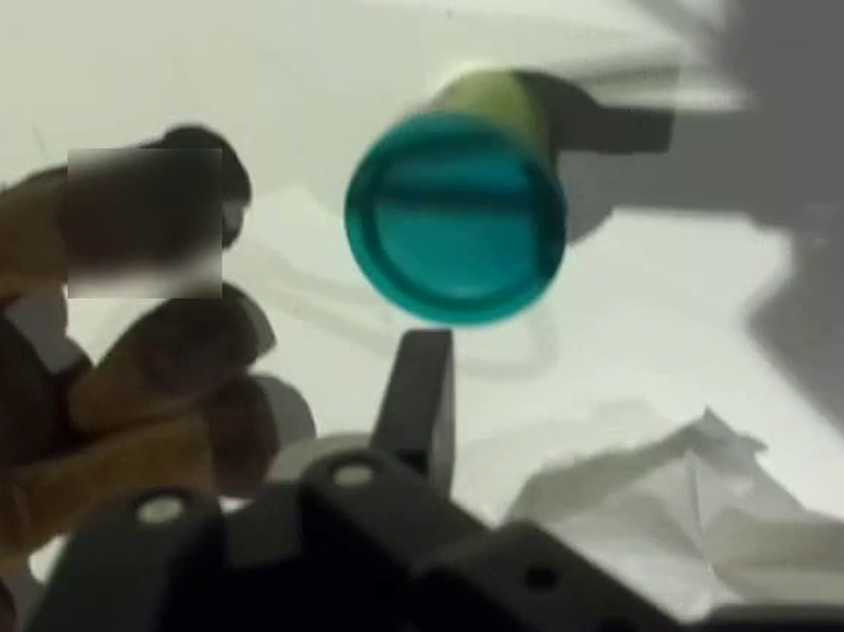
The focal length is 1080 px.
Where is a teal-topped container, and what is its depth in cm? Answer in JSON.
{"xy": [456, 194], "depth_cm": 24.3}
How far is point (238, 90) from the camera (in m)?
0.294
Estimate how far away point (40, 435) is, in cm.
31.6
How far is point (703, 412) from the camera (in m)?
0.322
